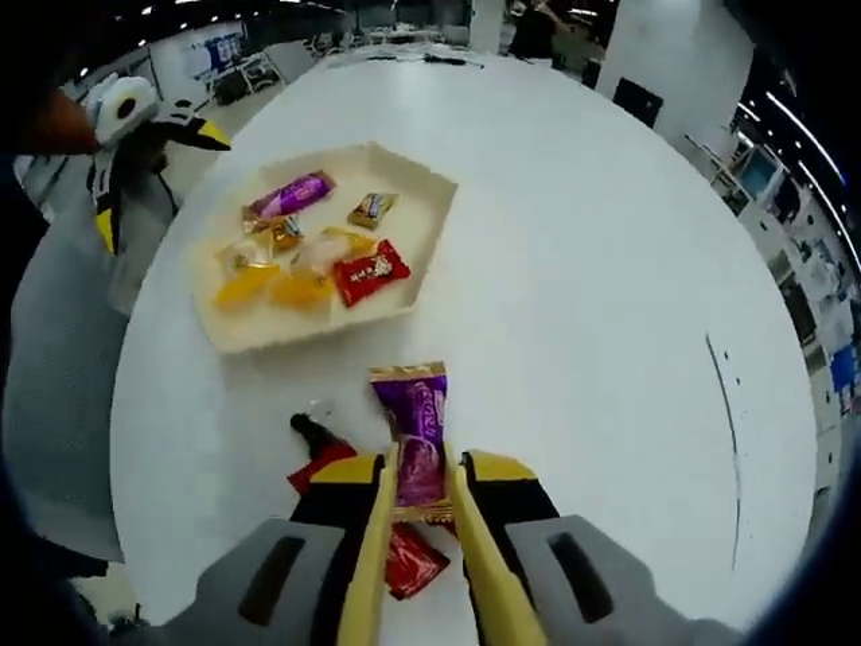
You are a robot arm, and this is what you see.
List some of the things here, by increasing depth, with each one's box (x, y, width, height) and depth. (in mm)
- red candy: [386, 524, 63, 76]; 100 mm
- orange candy: [269, 272, 66, 40]; 161 mm
- orange candy: [214, 265, 66, 46]; 161 mm
- red candy: [332, 240, 78, 68]; 168 mm
- small gold candy: [270, 217, 33, 36]; 192 mm
- small gold candy: [347, 192, 50, 37]; 205 mm
- beige paper tray: [190, 144, 267, 210]; 208 mm

